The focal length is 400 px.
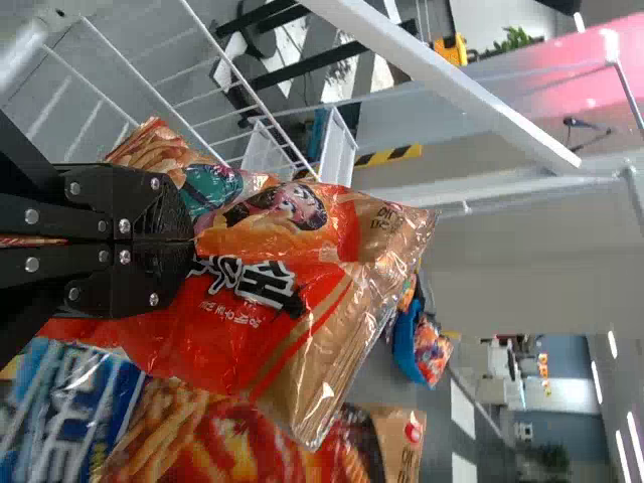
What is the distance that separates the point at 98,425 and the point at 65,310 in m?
0.237

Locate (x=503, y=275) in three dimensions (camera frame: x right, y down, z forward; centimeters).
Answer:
(65.6, 13.4, 146.4)

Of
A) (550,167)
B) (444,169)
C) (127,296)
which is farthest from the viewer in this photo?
(444,169)

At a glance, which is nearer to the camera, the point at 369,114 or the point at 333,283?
the point at 333,283

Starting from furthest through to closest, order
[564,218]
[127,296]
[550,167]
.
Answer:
[564,218] > [550,167] > [127,296]

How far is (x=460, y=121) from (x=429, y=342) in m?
1.105

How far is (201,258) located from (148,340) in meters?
0.036

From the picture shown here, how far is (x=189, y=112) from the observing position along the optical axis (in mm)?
1708

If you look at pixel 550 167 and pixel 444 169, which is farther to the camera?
pixel 444 169

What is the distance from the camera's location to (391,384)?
4.062 ft

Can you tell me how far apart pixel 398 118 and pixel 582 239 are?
1.103 meters

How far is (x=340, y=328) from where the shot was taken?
13.9cm

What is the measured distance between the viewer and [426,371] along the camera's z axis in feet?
4.334

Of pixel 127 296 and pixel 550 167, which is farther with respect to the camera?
pixel 550 167

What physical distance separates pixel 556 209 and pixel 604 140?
39.9 centimetres

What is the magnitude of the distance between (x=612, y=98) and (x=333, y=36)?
2125 millimetres

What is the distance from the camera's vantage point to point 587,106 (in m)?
1.589

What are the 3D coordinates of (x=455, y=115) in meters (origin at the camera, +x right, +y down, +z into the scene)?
(0.623, -0.602, 1.913)

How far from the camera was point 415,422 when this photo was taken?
0.265 meters

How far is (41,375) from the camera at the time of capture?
0.959 feet

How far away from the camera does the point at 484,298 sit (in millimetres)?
1583

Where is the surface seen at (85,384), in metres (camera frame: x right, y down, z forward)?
(-0.182, 0.110, 0.297)

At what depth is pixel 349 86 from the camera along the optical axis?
10.841ft
